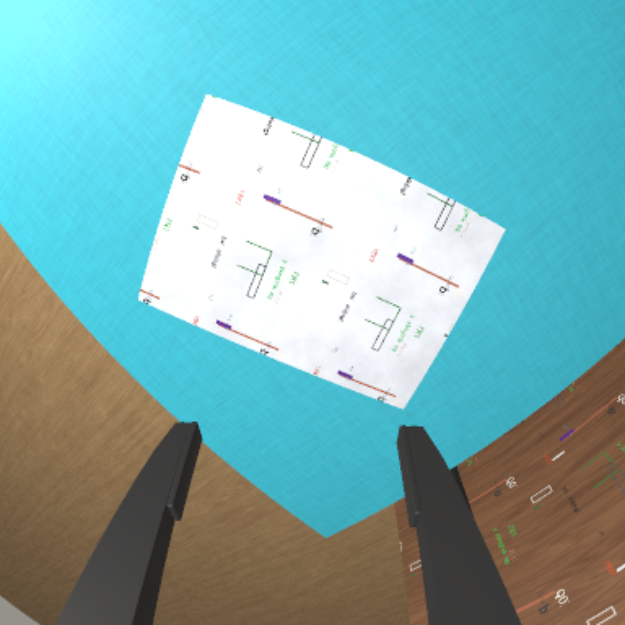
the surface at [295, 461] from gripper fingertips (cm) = 32
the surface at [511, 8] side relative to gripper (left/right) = right
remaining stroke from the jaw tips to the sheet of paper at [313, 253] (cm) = 23
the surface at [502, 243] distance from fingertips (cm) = 29
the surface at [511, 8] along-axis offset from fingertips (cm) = 27
